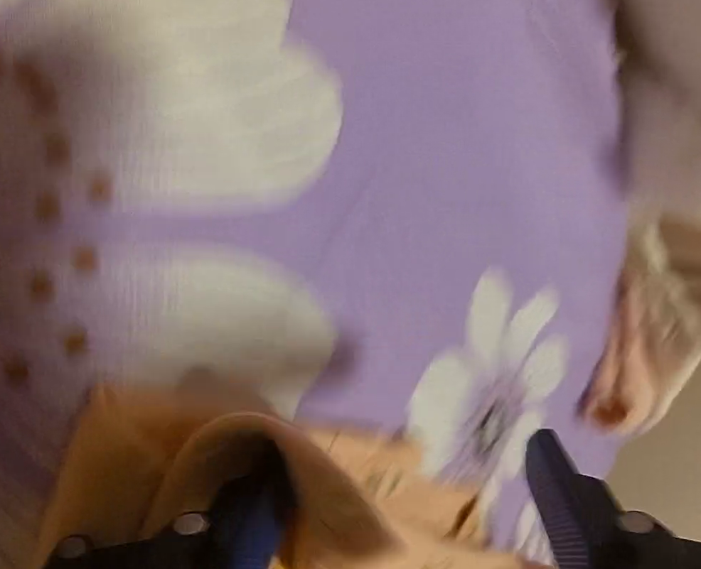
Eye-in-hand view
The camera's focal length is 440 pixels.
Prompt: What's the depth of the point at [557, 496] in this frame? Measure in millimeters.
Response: Roughly 82mm from the viewpoint.

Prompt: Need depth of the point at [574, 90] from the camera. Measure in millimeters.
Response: The depth is 265mm.

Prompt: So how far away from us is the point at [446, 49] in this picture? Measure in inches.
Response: About 7.4in from the camera.

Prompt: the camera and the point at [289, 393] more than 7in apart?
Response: no

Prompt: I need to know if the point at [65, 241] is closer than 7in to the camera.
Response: yes

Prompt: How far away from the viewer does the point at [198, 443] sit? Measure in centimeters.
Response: I'd estimate 9.1cm.

